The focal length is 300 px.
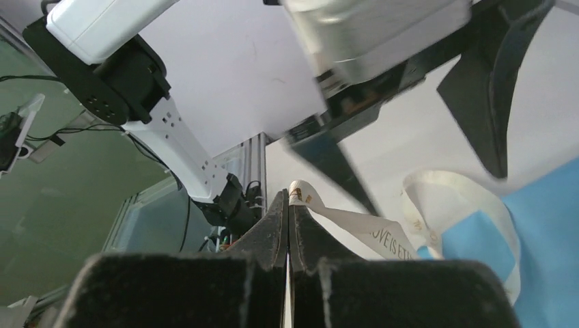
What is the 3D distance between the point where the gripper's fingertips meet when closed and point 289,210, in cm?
3.3

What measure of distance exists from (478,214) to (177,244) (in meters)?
0.641

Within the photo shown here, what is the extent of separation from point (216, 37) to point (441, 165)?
0.545 meters

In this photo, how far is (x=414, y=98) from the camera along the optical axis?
637 mm

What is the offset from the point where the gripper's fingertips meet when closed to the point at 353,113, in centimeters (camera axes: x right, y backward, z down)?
(4.1, -4.0, -4.9)

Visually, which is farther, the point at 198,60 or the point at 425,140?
the point at 198,60

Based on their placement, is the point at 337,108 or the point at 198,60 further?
the point at 198,60

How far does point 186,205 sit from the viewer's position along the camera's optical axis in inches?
32.06

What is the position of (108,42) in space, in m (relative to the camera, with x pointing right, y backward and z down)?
(-0.179, -0.285, -0.119)

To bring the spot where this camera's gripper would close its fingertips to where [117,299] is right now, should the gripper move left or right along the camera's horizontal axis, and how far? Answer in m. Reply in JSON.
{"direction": "left", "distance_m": 0.016}

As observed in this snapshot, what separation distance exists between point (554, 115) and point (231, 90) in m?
0.656

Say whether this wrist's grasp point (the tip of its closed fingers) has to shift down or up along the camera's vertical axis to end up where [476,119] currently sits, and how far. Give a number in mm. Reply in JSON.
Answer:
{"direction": "up", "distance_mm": 46}

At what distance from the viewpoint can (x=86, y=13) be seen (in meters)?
0.264

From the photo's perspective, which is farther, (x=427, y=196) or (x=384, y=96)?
(x=427, y=196)

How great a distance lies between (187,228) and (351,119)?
65.0cm

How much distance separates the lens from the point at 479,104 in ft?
0.588

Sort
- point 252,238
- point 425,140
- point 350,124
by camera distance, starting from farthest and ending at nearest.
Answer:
point 425,140 → point 350,124 → point 252,238

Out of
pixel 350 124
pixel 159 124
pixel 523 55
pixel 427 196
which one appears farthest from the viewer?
pixel 427 196

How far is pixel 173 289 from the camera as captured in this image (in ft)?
0.101

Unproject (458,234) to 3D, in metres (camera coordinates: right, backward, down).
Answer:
(0.208, -0.366, 0.087)

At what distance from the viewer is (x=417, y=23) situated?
0.092m

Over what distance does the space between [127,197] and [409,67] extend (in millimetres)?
1105

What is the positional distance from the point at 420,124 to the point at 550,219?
305 millimetres

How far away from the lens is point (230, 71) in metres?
0.729

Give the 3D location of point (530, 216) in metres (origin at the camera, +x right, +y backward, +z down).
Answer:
(0.263, -0.321, 0.058)

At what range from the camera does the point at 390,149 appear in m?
0.576

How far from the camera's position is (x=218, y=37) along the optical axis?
0.672 meters
